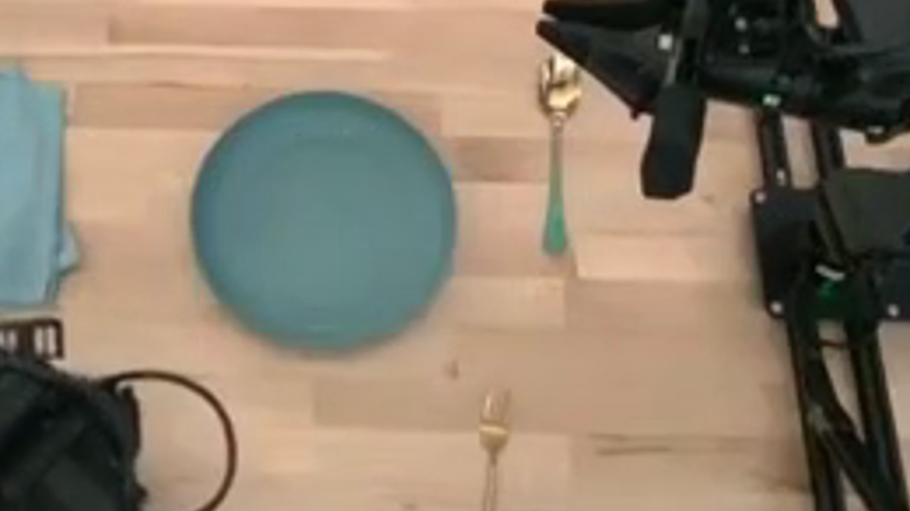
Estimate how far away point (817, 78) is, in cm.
61.9
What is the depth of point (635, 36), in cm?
64.4
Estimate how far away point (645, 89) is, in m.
0.636
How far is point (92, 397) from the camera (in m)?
0.824
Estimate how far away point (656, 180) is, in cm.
61.8
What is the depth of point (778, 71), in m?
0.624
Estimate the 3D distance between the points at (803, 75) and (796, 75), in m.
0.005
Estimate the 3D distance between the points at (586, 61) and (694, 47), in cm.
6.2
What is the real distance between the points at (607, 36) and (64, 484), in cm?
43.4
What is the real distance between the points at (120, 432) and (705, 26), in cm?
49.7
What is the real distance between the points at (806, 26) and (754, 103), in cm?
5.2
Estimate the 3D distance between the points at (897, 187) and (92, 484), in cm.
66.2
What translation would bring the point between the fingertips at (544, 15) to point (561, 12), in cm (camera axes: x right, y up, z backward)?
1.2, 0.3, -0.5
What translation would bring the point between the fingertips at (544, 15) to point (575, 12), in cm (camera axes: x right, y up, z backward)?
2.0, 0.2, -0.2
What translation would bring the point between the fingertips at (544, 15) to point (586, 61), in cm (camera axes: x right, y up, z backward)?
2.3, -2.8, 1.2
